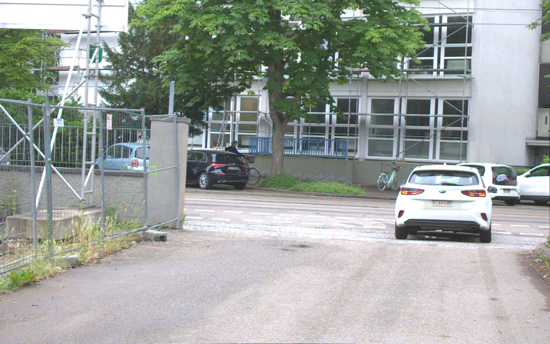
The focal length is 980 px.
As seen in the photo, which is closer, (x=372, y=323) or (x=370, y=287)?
(x=372, y=323)

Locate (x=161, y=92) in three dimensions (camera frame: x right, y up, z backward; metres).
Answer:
(-4.61, 3.14, -40.58)

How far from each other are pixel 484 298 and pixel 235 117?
1683 inches

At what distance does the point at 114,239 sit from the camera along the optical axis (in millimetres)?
13397

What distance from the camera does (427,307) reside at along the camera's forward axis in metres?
9.75

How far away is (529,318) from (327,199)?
838 inches

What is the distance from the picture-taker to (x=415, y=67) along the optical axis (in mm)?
44403

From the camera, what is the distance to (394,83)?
45604mm

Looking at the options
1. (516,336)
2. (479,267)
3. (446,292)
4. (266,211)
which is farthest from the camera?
(266,211)

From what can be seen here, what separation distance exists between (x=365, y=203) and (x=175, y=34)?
595 inches

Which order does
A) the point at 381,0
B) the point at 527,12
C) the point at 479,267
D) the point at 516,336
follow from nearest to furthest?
the point at 516,336 → the point at 479,267 → the point at 381,0 → the point at 527,12

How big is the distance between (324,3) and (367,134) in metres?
13.2

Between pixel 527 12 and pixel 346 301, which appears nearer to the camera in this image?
pixel 346 301

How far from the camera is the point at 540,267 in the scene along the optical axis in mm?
13517

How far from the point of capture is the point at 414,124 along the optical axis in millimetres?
45053

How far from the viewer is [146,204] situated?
17.2 metres

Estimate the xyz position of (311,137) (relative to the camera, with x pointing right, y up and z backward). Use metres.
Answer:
(1.81, 1.48, -46.65)

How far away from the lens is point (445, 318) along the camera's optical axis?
9134mm

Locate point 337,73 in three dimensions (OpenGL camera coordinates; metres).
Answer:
(2.53, 3.68, -38.42)

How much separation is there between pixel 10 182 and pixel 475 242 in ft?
27.8

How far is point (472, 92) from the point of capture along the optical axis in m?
43.4

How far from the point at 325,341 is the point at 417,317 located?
158 centimetres
